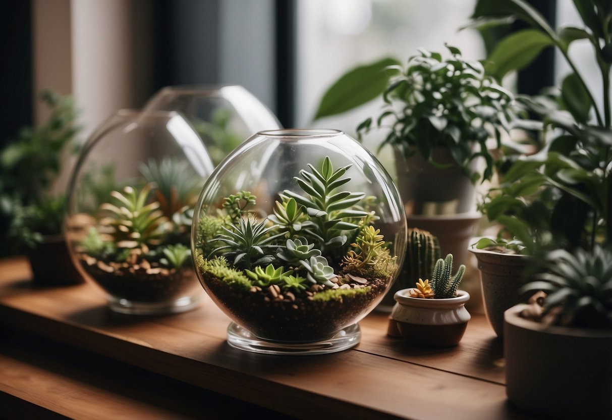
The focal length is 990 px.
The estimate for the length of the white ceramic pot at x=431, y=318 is 9 cm.
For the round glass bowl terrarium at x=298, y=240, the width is 24 cm.
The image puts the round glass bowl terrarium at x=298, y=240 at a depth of 112 cm.
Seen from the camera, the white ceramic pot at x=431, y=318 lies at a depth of 115 cm.
